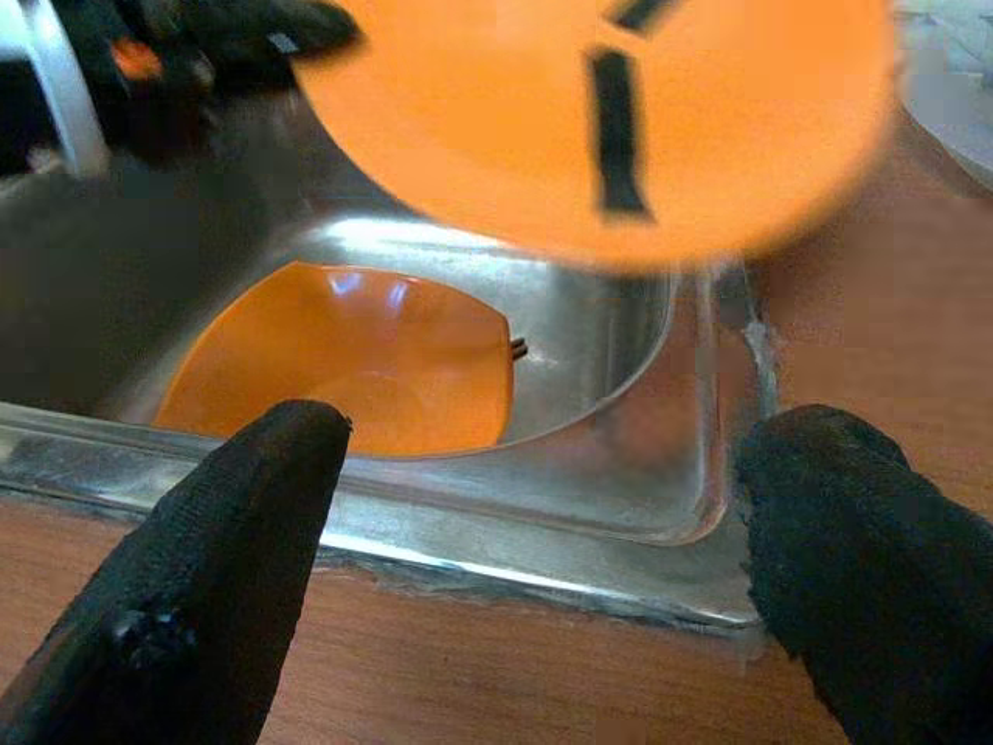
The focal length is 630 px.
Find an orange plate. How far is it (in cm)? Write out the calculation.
Pixel: (405, 353)
Endpoints: (196, 342), (510, 377)
Size in pixels = √((510 - 196)² + (377 - 342)²) = 316 px
True size ≈ 18.9 cm
Distance from the camera = focal length × true size / size in pixels = 630 × 18.9 / 316 = 37.7 cm
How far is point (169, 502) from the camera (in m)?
0.07
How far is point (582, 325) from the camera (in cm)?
46.1
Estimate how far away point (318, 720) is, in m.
0.14
